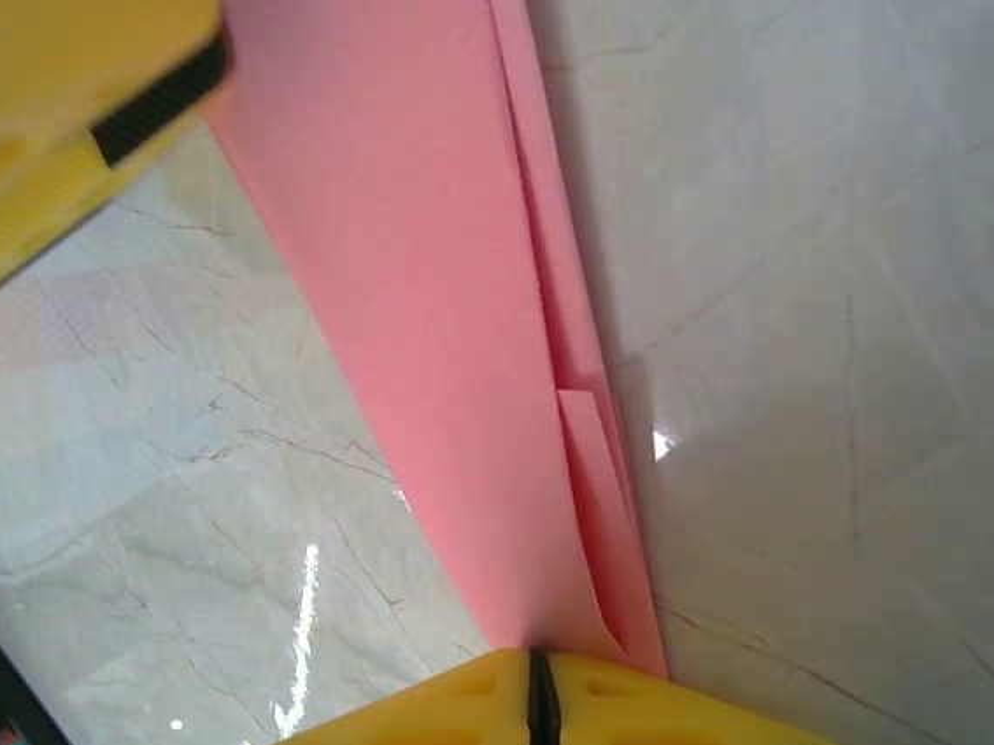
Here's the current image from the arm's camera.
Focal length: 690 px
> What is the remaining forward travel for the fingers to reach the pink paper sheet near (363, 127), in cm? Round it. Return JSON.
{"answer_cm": 2}
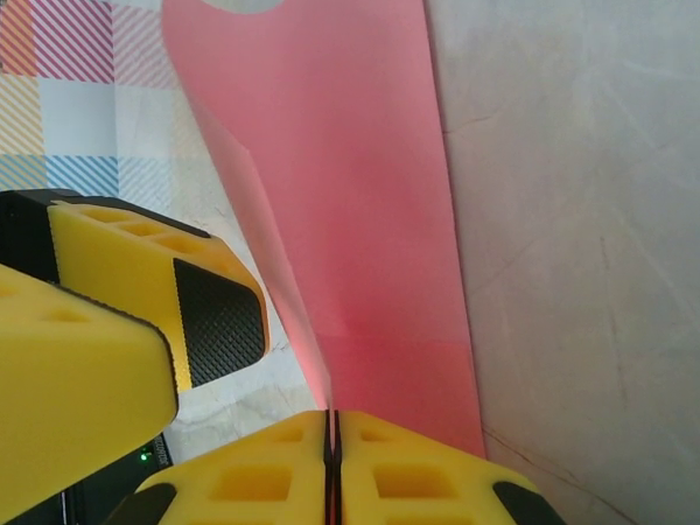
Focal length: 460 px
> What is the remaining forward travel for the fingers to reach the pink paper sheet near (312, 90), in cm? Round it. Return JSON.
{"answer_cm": 5}
